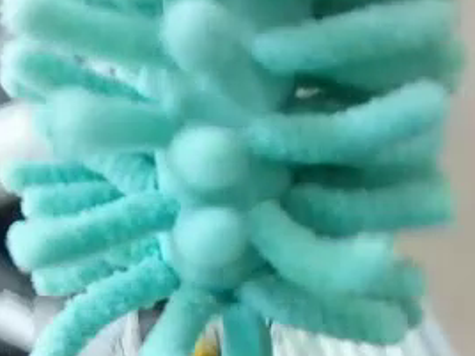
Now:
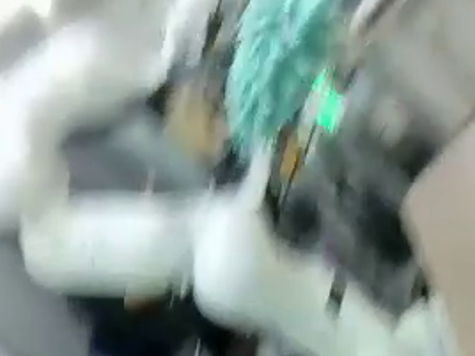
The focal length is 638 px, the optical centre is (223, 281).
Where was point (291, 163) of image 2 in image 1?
hidden
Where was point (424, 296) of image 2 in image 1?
hidden
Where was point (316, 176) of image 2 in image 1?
hidden
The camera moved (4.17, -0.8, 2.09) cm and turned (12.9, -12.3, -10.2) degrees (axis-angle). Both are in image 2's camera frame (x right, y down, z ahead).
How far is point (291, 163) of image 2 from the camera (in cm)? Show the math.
Same point in image 1: hidden, so can't triangulate
Depth by eye ~ 239.7 cm
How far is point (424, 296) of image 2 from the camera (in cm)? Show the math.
Same point in image 1: hidden, so can't triangulate
Depth by eye ~ 250.6 cm
